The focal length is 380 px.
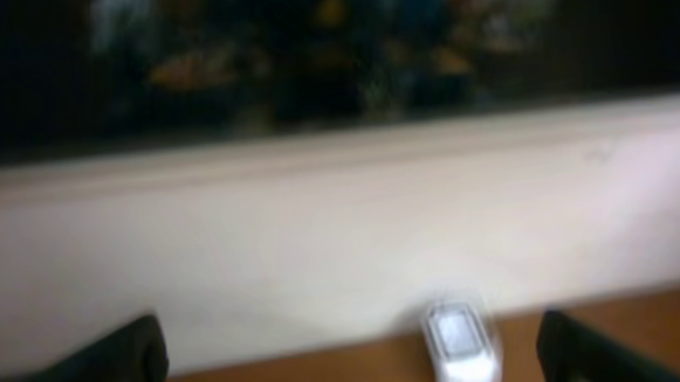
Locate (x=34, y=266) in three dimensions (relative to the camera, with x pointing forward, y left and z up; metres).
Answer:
(0.523, 0.413, -0.103)

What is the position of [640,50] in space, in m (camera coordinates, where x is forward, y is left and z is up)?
(0.588, -0.482, 0.225)

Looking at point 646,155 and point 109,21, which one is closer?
point 109,21

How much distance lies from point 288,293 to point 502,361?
386 millimetres

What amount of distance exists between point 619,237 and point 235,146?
2.227 ft

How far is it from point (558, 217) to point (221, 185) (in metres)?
0.535

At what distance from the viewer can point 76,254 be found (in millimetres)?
522

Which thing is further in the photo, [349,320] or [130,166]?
[349,320]

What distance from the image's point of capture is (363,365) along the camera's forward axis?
650 mm

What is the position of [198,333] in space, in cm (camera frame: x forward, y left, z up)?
(63.0, 23.3, -23.6)

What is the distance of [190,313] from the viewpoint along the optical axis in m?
0.604

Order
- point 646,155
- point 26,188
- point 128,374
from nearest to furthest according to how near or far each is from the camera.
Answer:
point 128,374
point 26,188
point 646,155

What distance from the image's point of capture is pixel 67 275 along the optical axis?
1.762 ft

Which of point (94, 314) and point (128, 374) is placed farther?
point (94, 314)

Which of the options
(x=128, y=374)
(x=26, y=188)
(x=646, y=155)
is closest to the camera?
(x=128, y=374)

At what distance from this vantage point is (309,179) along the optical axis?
517 millimetres

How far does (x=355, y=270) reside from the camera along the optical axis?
609 millimetres

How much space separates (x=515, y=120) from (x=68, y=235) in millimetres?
621

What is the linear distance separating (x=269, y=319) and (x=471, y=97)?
0.487 metres

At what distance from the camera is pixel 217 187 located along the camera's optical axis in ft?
1.656

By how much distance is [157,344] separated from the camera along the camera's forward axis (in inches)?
3.61

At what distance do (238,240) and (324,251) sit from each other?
0.128 m

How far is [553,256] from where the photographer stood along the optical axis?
66.4 centimetres
